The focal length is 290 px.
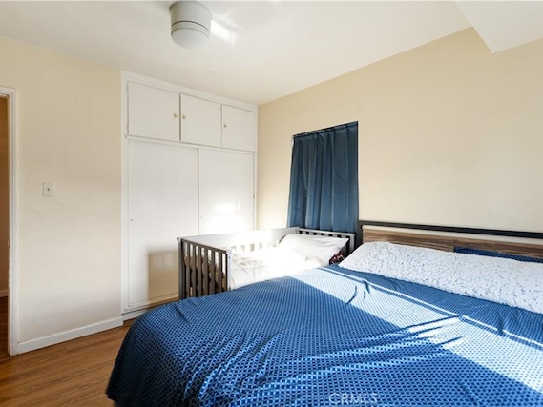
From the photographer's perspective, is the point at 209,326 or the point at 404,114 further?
the point at 404,114

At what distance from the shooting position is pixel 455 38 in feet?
6.99

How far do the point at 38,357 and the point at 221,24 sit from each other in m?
2.78

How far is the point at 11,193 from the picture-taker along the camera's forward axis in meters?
2.13

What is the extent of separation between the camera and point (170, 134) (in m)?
2.99

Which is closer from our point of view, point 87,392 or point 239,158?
point 87,392

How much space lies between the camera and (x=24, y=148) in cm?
218

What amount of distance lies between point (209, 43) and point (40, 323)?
8.51 ft

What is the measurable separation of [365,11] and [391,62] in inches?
29.5

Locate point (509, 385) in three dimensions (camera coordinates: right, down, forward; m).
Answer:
(0.74, 0.57, 0.93)

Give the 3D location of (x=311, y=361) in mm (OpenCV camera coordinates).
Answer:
(141, 562, 1029)

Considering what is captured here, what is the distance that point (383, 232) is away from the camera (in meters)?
2.53

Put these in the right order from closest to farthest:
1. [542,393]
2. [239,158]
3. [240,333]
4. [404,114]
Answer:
[542,393] < [240,333] < [404,114] < [239,158]

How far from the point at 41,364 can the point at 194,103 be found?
8.76 ft

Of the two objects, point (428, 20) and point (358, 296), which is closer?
point (358, 296)

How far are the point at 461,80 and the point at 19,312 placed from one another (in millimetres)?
3732

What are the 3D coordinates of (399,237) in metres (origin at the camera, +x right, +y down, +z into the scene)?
(1.05, 0.28, 2.42)

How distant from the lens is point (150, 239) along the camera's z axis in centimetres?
290

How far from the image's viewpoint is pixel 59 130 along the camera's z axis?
234 cm

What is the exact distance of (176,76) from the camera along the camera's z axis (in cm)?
281

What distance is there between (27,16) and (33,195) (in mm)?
1264

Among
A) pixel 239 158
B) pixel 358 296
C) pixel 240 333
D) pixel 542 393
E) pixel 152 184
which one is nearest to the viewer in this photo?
pixel 542 393

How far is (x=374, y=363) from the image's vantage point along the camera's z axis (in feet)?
3.36
